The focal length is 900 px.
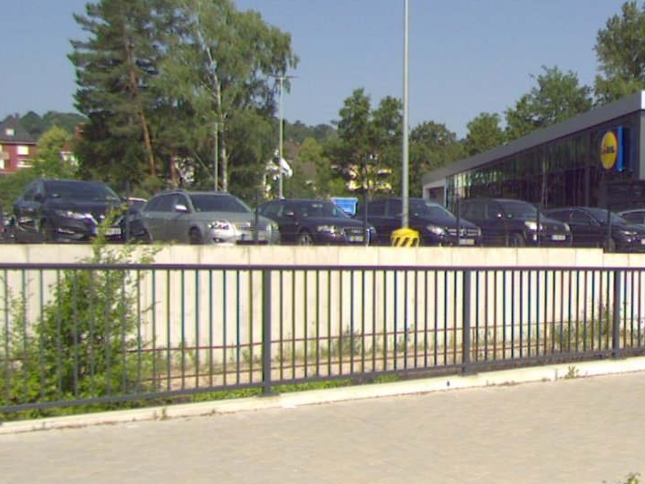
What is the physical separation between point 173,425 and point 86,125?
78.7m

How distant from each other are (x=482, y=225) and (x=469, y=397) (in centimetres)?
1233

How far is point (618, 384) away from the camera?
32.3 ft

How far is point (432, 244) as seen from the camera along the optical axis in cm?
2175

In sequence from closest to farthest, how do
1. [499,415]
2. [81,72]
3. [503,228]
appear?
[499,415] → [503,228] → [81,72]

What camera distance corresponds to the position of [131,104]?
77505 millimetres

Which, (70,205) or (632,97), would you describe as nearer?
(70,205)

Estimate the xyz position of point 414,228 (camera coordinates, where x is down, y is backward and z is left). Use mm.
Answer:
(-279, -20231, -2105)

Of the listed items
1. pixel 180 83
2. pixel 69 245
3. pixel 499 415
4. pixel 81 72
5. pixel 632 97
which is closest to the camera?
pixel 499 415

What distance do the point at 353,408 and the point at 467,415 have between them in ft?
3.71

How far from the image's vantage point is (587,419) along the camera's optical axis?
26.1 ft

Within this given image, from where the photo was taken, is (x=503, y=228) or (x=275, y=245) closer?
(x=275, y=245)

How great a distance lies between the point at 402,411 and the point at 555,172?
41895 mm

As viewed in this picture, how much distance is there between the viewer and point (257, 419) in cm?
798

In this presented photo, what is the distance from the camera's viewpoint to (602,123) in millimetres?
42512

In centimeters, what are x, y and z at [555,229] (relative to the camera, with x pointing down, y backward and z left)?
(-31, -2208, -588)

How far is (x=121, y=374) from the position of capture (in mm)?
13136

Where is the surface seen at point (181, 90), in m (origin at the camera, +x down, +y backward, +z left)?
(-12.41, -79.92, 11.69)

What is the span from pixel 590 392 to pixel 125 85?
3074 inches

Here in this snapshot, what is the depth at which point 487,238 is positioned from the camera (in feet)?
69.1

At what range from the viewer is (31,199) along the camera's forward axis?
635 inches

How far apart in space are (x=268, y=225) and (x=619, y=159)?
25911mm

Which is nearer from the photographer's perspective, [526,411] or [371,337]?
[526,411]
